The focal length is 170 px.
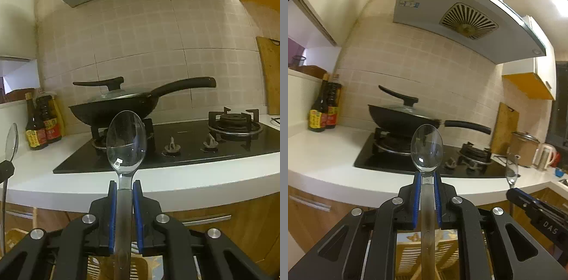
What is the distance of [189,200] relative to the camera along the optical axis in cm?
28.0

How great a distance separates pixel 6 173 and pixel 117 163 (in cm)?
12.3

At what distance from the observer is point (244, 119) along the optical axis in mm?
485

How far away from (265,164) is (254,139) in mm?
166

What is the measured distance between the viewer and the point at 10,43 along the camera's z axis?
0.549m

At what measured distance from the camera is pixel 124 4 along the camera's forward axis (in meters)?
0.676

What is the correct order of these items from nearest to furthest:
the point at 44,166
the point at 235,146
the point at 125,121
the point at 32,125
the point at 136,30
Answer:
the point at 125,121 → the point at 235,146 → the point at 44,166 → the point at 32,125 → the point at 136,30

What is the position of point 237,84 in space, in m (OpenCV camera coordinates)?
(0.527, -0.301, 0.750)

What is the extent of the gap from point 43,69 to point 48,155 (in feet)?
1.938

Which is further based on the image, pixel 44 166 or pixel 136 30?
pixel 136 30

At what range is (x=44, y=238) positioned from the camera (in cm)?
5.9

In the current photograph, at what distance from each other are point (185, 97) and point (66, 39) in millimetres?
734

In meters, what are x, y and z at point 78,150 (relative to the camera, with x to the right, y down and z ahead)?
(-0.213, 0.035, 0.553)

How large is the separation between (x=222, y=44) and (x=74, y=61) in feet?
2.616

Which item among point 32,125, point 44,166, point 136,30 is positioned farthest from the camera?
point 136,30

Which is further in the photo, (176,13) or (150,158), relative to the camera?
(176,13)

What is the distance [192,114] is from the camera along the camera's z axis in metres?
0.827

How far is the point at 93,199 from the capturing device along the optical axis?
0.986ft

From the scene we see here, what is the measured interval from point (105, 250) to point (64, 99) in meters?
0.939

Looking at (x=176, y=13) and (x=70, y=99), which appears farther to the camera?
(x=70, y=99)

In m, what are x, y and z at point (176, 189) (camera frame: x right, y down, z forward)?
(0.065, 0.085, 0.277)

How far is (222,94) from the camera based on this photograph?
778mm

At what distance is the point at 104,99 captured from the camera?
430 mm
